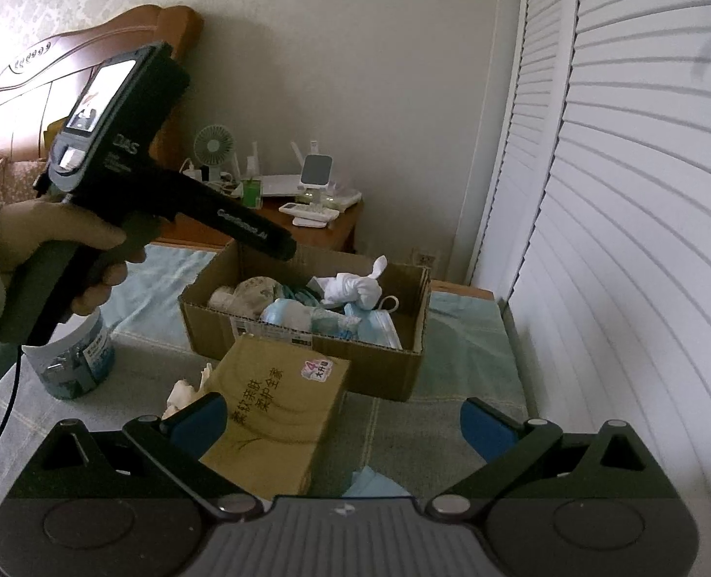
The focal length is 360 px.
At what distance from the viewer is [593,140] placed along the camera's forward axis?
0.285m

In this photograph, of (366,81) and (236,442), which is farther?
(366,81)

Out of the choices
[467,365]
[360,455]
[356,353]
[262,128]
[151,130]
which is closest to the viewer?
[151,130]

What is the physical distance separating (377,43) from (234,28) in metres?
0.405

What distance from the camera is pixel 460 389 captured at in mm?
330

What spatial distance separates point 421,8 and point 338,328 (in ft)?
2.841

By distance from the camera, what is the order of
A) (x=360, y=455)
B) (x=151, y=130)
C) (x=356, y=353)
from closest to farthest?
(x=151, y=130) < (x=360, y=455) < (x=356, y=353)

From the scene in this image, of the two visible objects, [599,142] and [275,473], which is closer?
[275,473]

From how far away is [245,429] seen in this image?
0.681ft

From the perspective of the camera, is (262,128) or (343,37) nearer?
(343,37)

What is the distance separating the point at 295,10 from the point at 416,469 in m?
1.044

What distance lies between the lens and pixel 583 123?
30.8 centimetres

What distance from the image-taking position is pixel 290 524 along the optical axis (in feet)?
0.148

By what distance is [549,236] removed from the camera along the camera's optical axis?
387 millimetres

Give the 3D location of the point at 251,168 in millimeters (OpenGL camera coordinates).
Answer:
(-241, 284, -799)

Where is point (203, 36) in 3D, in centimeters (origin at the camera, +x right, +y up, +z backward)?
(-42.9, 74.5, -80.1)

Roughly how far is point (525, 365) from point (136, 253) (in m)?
0.406

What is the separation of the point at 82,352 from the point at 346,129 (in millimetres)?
840

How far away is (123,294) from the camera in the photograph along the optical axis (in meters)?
0.418

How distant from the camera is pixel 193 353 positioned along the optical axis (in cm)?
34.4

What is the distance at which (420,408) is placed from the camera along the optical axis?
308 millimetres

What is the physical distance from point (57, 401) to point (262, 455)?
250mm

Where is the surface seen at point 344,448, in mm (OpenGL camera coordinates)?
(-8, -125, -266)
